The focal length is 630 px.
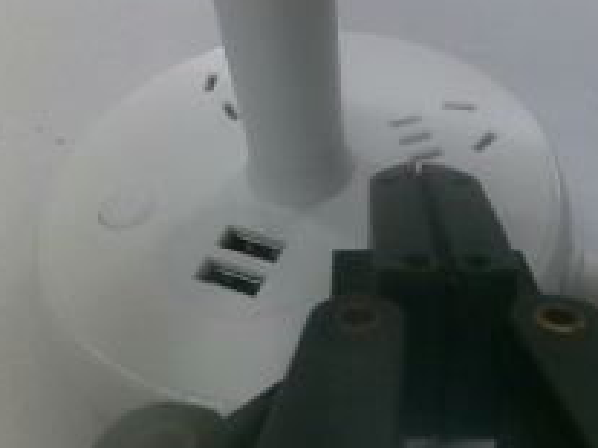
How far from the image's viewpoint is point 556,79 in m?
0.204

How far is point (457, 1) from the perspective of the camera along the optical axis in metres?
0.241

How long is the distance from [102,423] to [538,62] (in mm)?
174

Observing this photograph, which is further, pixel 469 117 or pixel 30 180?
pixel 30 180

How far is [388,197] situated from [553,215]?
0.048 m

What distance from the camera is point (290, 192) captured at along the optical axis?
0.134 meters

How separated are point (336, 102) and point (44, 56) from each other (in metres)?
0.157

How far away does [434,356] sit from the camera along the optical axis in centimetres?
7.9

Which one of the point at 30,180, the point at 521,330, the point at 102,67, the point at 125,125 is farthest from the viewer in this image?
the point at 102,67

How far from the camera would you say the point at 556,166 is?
5.42 inches

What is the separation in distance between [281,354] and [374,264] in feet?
0.124

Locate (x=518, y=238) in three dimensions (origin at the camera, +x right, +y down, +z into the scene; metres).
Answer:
(0.045, 0.003, 0.124)

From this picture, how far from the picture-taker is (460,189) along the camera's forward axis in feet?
0.334

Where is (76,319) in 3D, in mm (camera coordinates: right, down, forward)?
(-41, 18, 124)

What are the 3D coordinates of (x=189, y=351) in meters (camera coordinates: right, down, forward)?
(-0.019, 0.022, 0.116)

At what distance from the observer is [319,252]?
0.127 m

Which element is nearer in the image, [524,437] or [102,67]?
[524,437]

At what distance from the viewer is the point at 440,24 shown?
23.1cm

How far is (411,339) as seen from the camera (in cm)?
7.9

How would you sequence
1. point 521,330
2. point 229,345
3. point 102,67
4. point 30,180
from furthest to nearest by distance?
point 102,67 > point 30,180 > point 229,345 > point 521,330

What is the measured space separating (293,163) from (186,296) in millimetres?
33

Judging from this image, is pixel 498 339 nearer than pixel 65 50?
Yes

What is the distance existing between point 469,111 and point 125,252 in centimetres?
8.6
